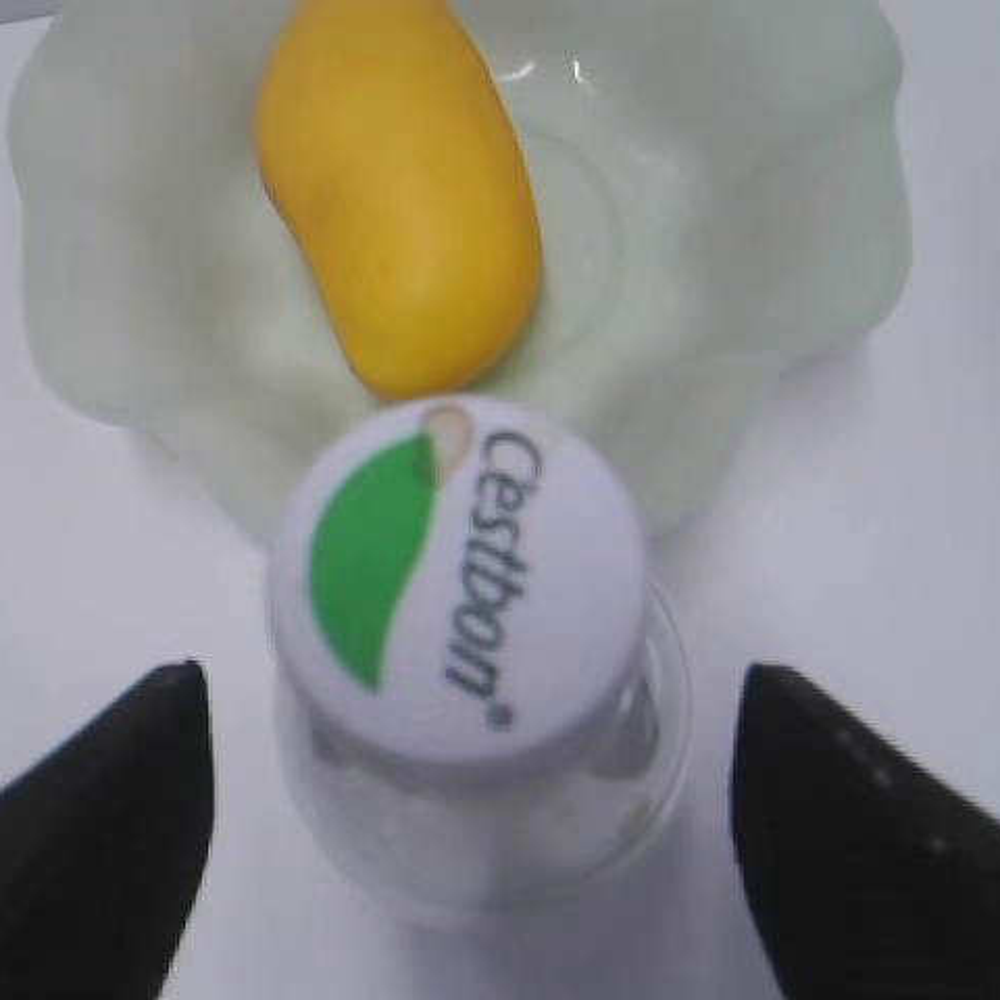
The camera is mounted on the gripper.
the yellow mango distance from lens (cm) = 22.6
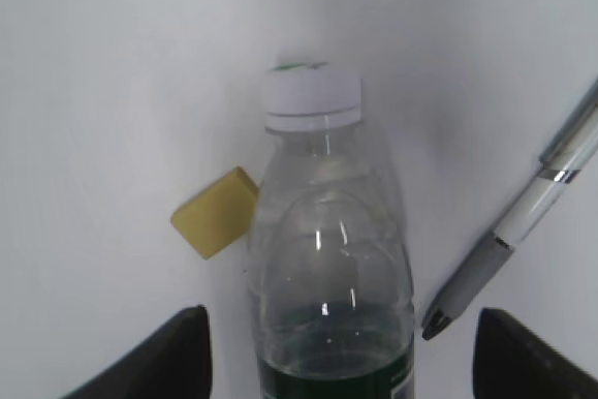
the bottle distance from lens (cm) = 15.7
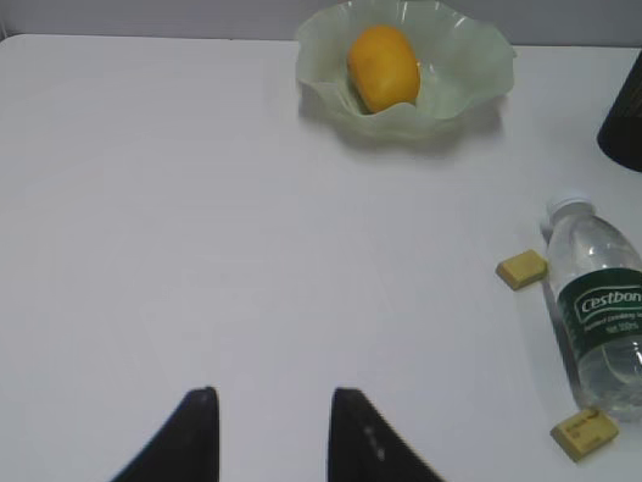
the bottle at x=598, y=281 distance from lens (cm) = 38.5
